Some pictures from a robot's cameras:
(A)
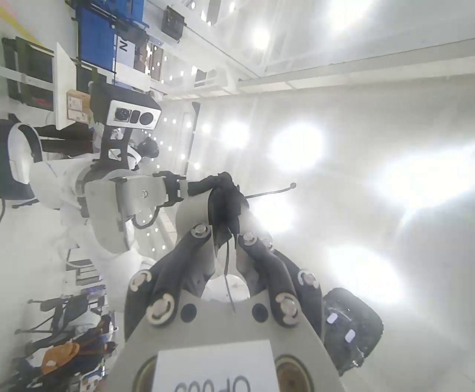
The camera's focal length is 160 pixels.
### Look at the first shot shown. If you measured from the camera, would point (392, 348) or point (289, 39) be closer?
point (392, 348)

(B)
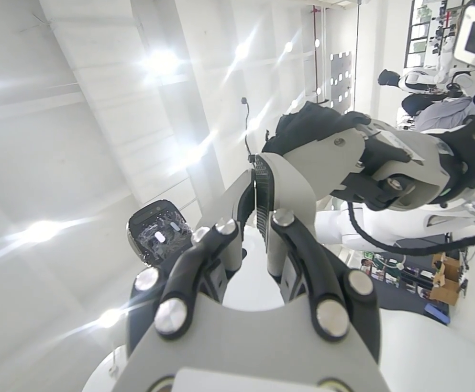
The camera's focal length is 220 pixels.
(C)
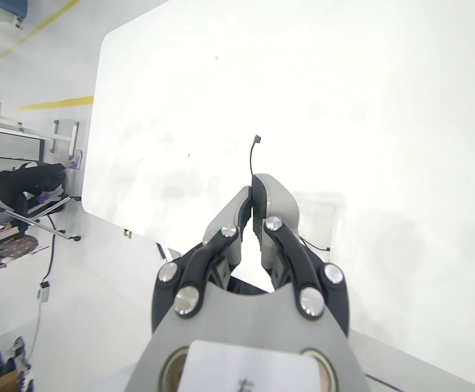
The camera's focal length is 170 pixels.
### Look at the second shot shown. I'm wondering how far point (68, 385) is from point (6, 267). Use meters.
approx. 2.48 metres

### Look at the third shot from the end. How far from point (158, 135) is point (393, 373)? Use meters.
approx. 9.63 metres

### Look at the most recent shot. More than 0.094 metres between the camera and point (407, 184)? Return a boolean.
true

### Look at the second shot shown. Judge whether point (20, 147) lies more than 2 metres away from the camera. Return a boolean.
true

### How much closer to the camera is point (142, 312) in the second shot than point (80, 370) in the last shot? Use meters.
1.76 metres

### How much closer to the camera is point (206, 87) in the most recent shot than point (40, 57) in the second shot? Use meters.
3.12 metres

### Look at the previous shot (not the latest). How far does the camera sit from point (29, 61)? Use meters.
approx. 3.39 metres

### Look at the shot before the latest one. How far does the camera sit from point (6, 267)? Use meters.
approx. 3.72 metres

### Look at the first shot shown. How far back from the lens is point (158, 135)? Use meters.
approx. 7.12 metres

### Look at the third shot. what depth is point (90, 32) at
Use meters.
approx. 2.03 metres

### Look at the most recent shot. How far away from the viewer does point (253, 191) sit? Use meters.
approx. 0.12 metres

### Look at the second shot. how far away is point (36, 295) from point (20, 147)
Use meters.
approx. 2.47 metres

